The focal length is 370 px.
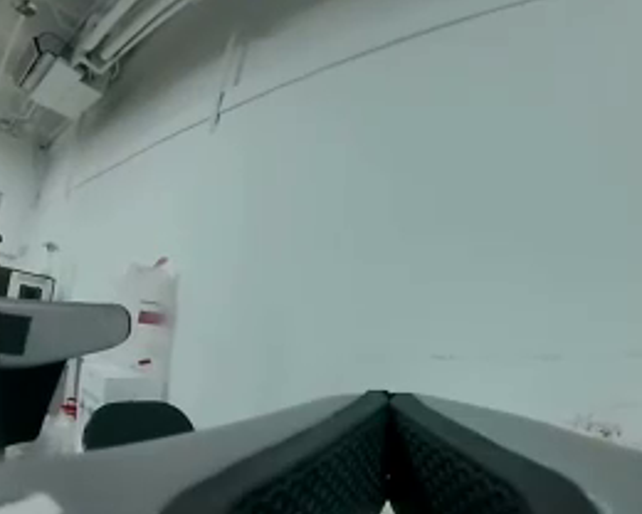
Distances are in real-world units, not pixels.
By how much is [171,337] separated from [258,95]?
114.8 centimetres

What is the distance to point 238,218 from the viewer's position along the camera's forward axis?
150.2cm

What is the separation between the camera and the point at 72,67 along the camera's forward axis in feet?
8.34

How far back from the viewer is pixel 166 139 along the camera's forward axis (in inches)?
83.56

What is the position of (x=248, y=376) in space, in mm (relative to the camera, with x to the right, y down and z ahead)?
(-257, 414, 1296)

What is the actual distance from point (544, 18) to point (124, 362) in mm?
2026

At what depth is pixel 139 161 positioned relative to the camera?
232.6 cm

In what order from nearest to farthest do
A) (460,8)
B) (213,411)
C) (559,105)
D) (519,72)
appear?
1. (559,105)
2. (519,72)
3. (460,8)
4. (213,411)

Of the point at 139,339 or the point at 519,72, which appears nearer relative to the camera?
the point at 519,72

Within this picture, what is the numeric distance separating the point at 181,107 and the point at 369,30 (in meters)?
1.31

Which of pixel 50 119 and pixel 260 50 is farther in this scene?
pixel 50 119

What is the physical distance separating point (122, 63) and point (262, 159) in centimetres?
265.4

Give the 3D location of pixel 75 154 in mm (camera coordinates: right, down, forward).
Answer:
(-2562, -987, 3539)

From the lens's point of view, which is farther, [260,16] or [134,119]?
[134,119]

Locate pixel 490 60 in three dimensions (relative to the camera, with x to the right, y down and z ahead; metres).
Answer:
(0.486, -0.580, 0.932)

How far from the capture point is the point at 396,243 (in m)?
1.02

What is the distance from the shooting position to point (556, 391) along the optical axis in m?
0.69

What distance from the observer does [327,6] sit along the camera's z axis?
59.01 inches

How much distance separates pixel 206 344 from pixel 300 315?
50.5 cm

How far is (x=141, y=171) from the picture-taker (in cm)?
225.0

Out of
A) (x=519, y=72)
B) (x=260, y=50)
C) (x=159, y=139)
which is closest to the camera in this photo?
(x=519, y=72)

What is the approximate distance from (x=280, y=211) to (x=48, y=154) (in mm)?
5034

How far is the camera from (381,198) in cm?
108.7
